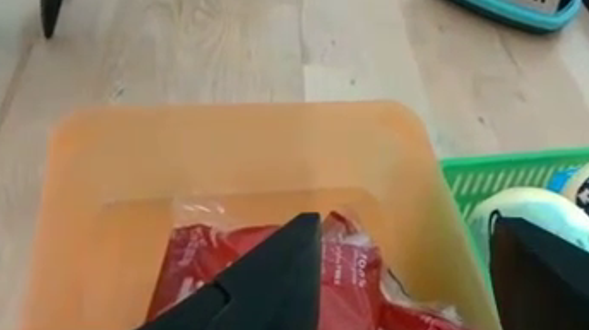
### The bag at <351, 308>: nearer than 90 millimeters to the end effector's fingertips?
no

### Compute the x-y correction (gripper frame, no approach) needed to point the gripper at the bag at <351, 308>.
10 millimeters left, 93 millimeters down

